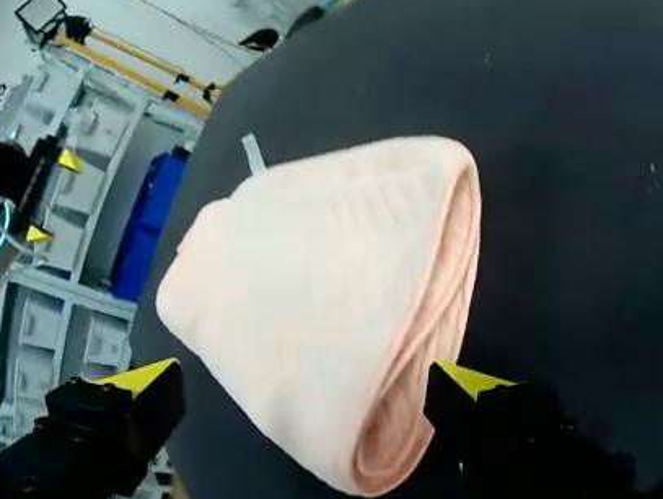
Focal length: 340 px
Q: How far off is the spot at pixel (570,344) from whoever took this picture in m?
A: 0.115
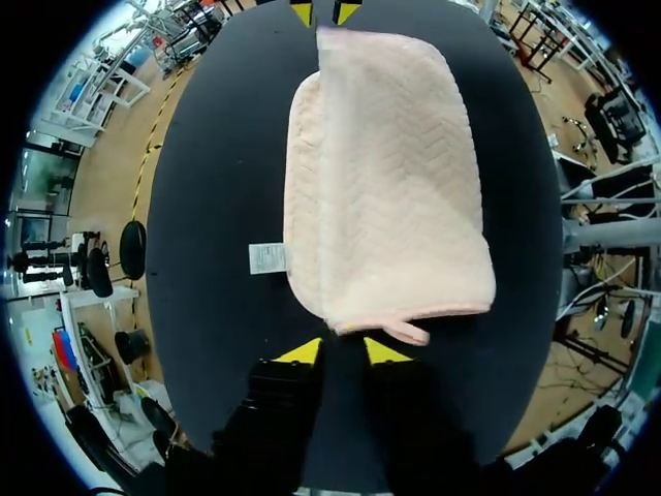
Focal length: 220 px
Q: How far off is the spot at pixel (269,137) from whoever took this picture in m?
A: 0.238
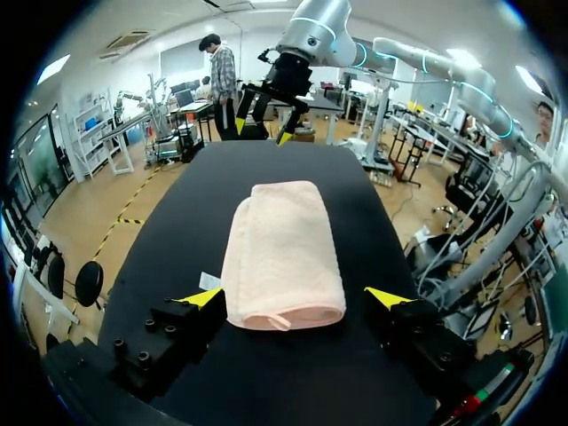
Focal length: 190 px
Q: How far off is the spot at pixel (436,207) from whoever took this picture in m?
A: 1.762
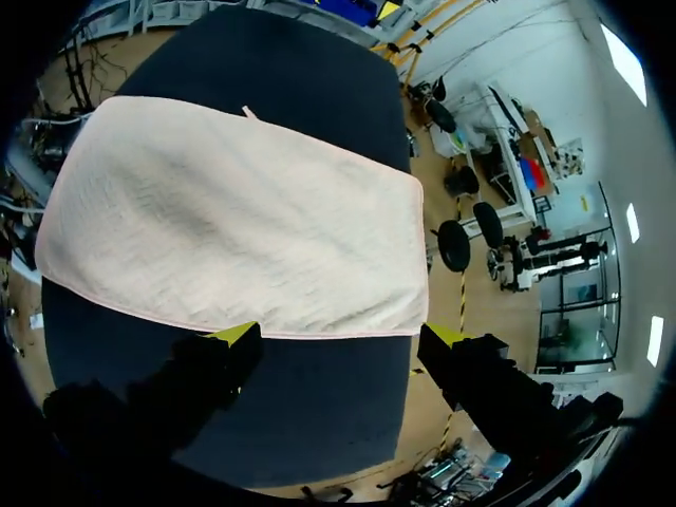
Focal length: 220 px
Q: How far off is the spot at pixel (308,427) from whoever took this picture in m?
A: 0.258
